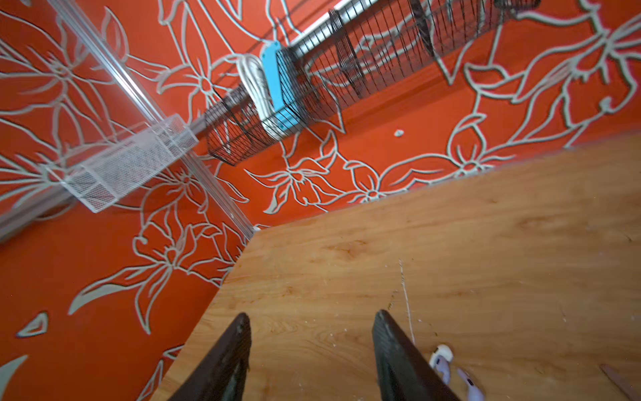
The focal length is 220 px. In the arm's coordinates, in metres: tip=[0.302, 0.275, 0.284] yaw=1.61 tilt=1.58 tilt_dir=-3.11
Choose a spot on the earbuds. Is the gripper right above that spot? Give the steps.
Earbuds: at (441, 359)
Where the gripper would land: below the image
Gap right in the image ≈ 0.025 m
Gap up in the image ≈ 0.101 m
Image right, in the arm's axes = (cos(yaw), sin(yaw)) = (cos(1.61), sin(1.61)) = (-0.039, 0.999)
Image up, in the arm's axes = (-sin(yaw), cos(yaw)) = (-0.999, -0.039)
Move = gap right × image right + gap up × image up = 0.025 × (-0.039, 0.999) + 0.101 × (-0.999, -0.039) = (-0.102, 0.021) m
Goal = tip + move = (0.302, 0.275) + (-0.102, 0.021) = (0.200, 0.296) m
Length of the move = √((-0.102)² + 0.021²) = 0.104 m
Lined up (within 0.02 m)? 0.104 ≥ 0.02, so no
